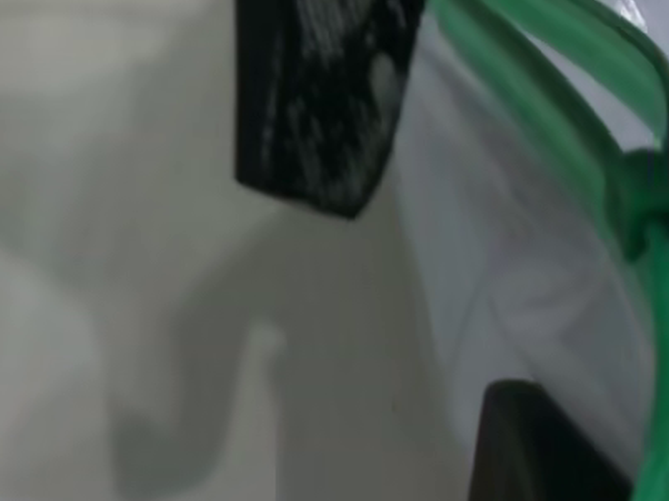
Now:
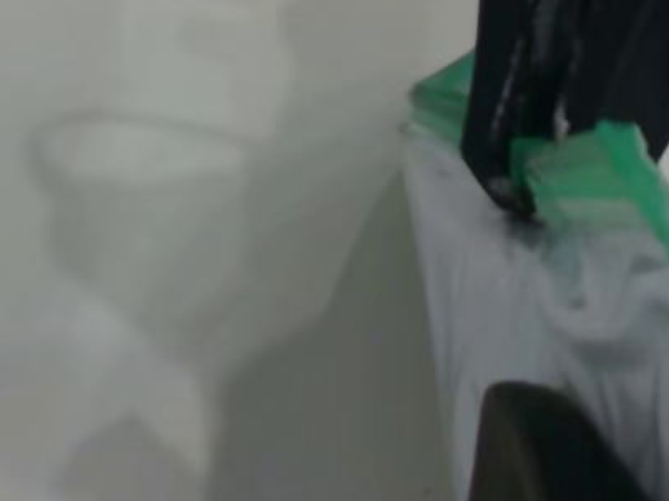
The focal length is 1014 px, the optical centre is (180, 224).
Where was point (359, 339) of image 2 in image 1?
[289, 230]
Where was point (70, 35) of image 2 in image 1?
out of view
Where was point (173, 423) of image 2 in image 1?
[76, 373]
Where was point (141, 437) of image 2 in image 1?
[39, 396]
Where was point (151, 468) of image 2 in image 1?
[54, 433]
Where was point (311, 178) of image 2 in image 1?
[219, 36]
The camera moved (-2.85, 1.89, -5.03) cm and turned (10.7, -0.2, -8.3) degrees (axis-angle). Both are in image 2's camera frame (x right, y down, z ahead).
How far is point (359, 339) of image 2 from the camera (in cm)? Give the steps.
Match in image 1: (289, 230)
Lens distortion: small
With the camera's turn undone = (289, 230) rotated by (-10.7, 0.2, 8.3) degrees = (279, 438)
Disparity in y = 438 − 339 = 99 px
Pixels from centre = 438 − 224 = 214 px
Depth = (focal length × move down − pixels from centre × move ahead) ÷ disparity = (1014 × 1.89 − 214 × (-5.03)) ÷ 99 = (1916.46 − (-1076.42)) ÷ 99 = 2992.88 ÷ 99 = 30.2 cm
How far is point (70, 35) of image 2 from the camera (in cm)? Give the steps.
Match in image 1: out of view, so can't triangulate
Estimated depth ≈ 37.4 cm
